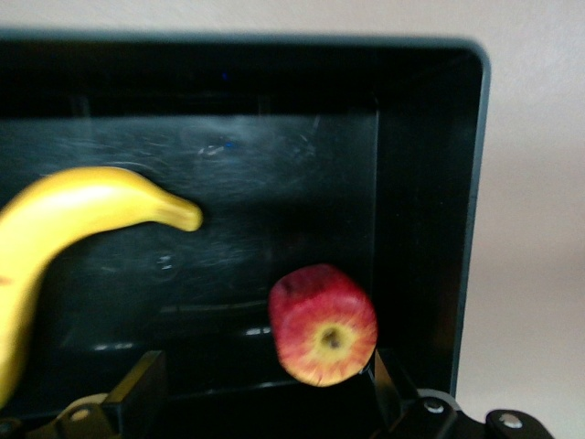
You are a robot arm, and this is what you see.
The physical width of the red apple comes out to 0.062 metres.
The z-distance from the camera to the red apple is 0.202 metres.
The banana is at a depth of 0.192 metres.
